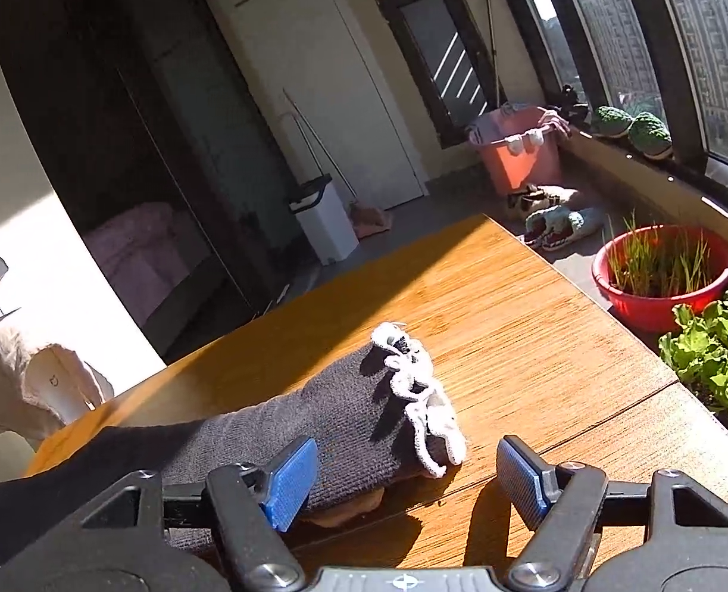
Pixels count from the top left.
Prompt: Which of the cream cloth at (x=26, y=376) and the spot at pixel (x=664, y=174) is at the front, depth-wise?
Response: cream cloth at (x=26, y=376)

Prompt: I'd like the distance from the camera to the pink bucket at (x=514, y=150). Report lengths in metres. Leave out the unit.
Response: 1.69

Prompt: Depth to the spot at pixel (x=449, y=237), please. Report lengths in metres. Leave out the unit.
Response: 0.37

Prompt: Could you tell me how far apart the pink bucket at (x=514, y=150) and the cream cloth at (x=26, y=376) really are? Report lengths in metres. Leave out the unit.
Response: 1.77

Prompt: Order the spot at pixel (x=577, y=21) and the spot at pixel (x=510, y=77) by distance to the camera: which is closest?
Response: spot at pixel (x=577, y=21)

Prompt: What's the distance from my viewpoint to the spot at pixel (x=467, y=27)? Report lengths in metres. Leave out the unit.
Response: 2.05

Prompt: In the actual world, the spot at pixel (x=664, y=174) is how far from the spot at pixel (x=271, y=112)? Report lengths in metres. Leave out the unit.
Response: 2.03

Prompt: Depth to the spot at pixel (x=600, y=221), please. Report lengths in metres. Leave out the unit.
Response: 1.29

